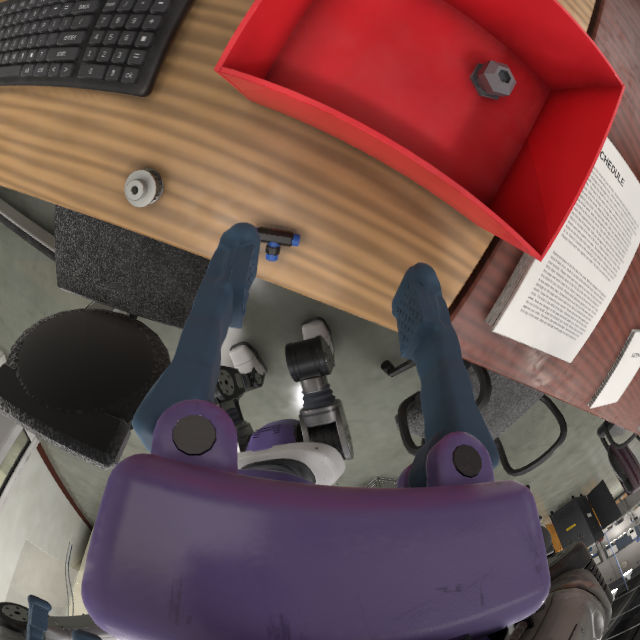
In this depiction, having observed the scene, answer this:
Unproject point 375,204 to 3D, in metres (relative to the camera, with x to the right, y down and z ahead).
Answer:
(0.053, -0.111, 0.269)

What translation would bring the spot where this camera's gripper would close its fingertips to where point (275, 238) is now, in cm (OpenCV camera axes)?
(-4.7, -5.4, 13.6)

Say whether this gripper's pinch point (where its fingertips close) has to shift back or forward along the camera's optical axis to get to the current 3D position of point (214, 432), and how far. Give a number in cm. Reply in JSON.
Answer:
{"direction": "back", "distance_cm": 7.9}

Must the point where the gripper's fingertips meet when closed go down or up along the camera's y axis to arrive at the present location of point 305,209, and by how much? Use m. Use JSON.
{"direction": "up", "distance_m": 0.082}

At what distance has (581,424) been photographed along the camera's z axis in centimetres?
185.2

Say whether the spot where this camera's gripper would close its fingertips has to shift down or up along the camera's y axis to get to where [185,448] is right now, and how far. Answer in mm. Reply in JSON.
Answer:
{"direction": "down", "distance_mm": 48}

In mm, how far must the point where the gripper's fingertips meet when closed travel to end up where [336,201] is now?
161

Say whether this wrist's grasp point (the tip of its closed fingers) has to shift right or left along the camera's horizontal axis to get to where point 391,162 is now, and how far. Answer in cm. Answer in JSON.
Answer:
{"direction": "right", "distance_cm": 5.3}

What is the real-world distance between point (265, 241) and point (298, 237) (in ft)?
0.10

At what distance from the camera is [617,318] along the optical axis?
35.1cm

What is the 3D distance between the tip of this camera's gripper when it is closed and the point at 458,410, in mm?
83

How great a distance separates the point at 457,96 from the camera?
20.6 cm

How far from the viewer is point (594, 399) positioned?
1.491 ft

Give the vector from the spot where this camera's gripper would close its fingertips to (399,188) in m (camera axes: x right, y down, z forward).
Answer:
(0.071, -0.104, 0.126)

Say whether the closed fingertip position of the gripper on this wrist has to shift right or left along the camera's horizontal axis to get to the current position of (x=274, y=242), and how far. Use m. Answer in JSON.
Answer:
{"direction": "left", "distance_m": 0.048}

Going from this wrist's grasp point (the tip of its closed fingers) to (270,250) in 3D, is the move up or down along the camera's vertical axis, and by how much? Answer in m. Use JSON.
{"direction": "up", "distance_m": 0.044}

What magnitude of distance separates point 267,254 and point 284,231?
2.8cm

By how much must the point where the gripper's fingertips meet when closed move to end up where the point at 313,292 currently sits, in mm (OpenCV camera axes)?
(-12, -7, 182)

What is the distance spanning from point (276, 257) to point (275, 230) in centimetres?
2.7

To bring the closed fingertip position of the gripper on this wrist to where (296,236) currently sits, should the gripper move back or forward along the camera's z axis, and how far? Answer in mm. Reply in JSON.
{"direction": "forward", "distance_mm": 139}
